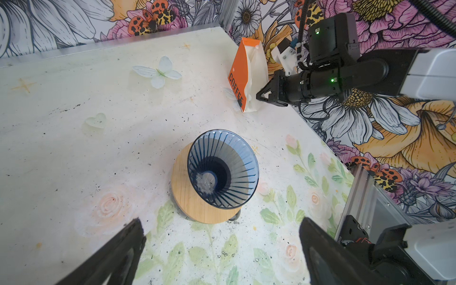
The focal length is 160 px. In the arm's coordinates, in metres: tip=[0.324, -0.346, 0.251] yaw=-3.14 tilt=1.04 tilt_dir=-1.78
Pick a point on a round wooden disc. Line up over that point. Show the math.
Round wooden disc: pixel (193, 206)
Going straight down, the gripper lands at: (176, 236)
Offset right in the picture ≈ 0.007 m
Offset up in the picture ≈ 0.031 m
Picture right, in the arm's axes = (cos(yaw), sin(yaw)) = (cos(-3.14), sin(-3.14)) = (-1.000, -0.002)
Picture up, in the arm's axes = (-sin(yaw), cos(yaw)) = (0.002, -1.000)
Move = offset right · picture right + offset up · picture up = 0.007 · (-1.000, -0.002) + 0.031 · (0.002, -1.000) = (-0.007, -0.031) m
Target = tip + move = (0.324, -0.346) + (-0.007, -0.031) = (0.317, -0.377) m
Distance to move = √((-0.007)² + (-0.031)²) = 0.032 m
Lined up to begin with (within 0.02 m)? 0.032 ≥ 0.02, so no
